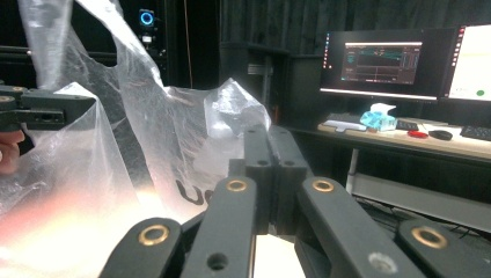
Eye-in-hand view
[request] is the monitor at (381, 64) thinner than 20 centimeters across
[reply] no
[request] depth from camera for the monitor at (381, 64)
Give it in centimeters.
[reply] 134.8 centimeters from the camera.
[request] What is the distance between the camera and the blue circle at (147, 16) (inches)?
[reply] Roughly 52.8 inches.
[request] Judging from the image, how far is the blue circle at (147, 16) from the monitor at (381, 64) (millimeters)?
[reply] ~1284 millimeters
